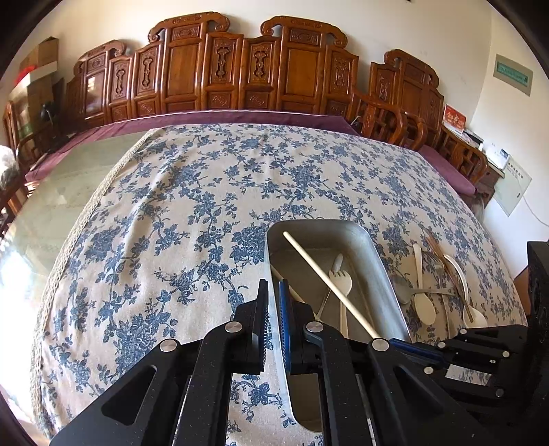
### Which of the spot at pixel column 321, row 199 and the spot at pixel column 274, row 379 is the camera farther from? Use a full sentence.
Of the spot at pixel column 321, row 199 and the spot at pixel column 274, row 379, the one farther from the camera is the spot at pixel column 321, row 199.

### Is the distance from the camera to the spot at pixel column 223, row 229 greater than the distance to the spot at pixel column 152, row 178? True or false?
False

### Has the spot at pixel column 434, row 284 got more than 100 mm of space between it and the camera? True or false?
True

